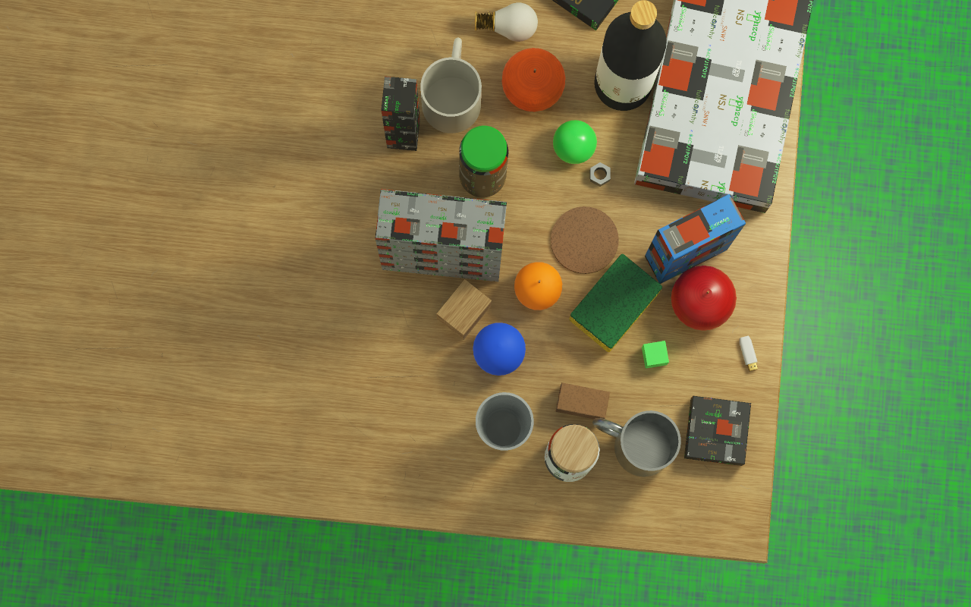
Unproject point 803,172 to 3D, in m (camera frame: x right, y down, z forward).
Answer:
(0.557, -0.229, 3.462)

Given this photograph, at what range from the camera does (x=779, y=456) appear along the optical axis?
3382 millimetres

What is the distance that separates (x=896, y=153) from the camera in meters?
3.469

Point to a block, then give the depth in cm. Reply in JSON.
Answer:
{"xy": [655, 354], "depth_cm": 251.0}

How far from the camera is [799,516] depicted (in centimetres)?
336.6

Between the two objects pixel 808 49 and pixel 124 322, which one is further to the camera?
pixel 808 49

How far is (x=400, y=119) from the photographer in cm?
242.3

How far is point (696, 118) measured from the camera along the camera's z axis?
2529 mm

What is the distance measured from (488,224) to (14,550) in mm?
1373

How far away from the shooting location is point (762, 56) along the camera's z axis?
8.343 feet

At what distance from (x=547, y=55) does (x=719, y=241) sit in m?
0.335

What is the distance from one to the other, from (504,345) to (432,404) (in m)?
0.130

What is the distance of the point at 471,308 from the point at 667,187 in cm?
30.0

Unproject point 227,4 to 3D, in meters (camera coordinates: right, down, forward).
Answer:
(-0.340, -0.394, 2.606)

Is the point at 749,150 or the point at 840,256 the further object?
the point at 840,256

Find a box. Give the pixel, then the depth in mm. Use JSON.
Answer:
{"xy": [718, 430], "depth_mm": 2495}

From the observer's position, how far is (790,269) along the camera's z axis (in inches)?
135.20

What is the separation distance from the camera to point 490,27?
2.581m

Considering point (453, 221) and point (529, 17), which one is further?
point (529, 17)
